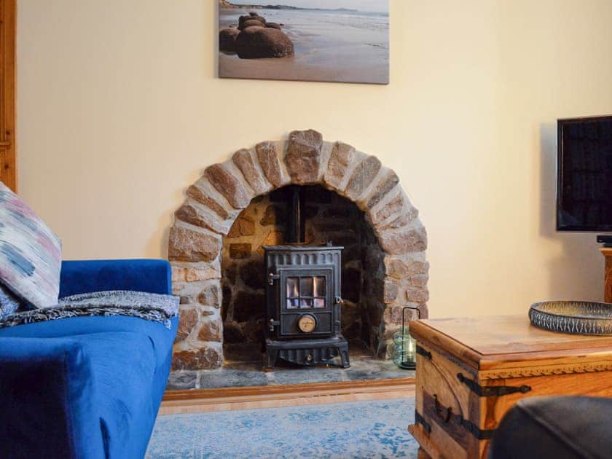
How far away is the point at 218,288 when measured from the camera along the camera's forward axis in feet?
9.05

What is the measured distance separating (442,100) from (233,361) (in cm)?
188

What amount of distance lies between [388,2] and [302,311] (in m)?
1.75

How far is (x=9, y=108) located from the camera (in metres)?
2.62

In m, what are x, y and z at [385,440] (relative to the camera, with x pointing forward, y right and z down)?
(1.87, 0.28, 0.75)

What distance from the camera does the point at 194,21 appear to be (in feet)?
9.05

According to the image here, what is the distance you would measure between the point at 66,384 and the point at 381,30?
2.62 m

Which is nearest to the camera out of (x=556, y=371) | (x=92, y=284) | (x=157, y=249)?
(x=556, y=371)

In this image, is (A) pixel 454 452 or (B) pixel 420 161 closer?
(A) pixel 454 452

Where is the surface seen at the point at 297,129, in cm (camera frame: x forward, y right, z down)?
(286, -5, -54)

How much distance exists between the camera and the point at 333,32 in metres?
2.87

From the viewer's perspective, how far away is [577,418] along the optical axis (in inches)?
17.3

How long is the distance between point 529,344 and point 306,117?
1843mm

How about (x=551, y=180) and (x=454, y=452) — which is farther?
(x=551, y=180)

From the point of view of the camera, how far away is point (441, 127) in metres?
3.02

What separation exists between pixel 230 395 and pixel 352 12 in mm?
2083

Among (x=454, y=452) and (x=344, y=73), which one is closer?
(x=454, y=452)

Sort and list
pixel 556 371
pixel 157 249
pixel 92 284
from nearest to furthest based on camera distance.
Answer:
pixel 556 371, pixel 92 284, pixel 157 249

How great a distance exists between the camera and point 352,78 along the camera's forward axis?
2.89 metres

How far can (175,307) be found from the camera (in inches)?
76.3

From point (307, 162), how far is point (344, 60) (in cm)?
60

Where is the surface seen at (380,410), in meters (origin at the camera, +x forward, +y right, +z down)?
(2.16, 0.31, 0.74)

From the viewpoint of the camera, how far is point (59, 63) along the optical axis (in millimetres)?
2670
